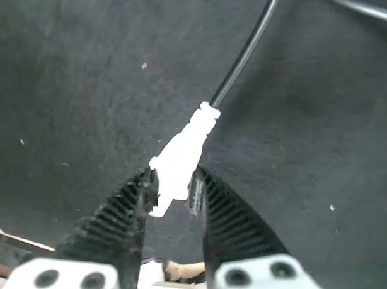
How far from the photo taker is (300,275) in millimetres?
77

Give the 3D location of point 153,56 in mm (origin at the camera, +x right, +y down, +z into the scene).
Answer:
(-20, -44, 140)

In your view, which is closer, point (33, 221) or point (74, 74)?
point (74, 74)

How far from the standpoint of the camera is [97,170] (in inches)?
7.25

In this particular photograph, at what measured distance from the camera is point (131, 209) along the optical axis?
0.103 m

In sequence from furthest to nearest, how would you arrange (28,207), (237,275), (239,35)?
1. (28,207)
2. (239,35)
3. (237,275)

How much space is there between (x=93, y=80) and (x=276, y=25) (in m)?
0.094

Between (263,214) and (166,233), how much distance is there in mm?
73

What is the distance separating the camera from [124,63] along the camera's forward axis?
5.63 inches

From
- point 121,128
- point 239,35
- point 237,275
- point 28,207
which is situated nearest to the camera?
point 237,275

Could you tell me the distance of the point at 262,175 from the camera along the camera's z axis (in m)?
0.181

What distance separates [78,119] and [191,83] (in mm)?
69

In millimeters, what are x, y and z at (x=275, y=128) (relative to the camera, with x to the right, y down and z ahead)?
(46, -9, 161)

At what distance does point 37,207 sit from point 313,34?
20.7 centimetres

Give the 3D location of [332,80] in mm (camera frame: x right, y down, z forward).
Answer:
(70, -32, 144)

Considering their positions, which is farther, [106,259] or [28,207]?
[28,207]

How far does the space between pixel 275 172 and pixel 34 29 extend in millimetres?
153

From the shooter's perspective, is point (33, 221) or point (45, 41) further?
point (33, 221)

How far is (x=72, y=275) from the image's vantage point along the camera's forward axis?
7.4cm

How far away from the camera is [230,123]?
16.0 cm

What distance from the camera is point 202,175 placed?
0.124m

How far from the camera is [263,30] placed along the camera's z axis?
131 millimetres
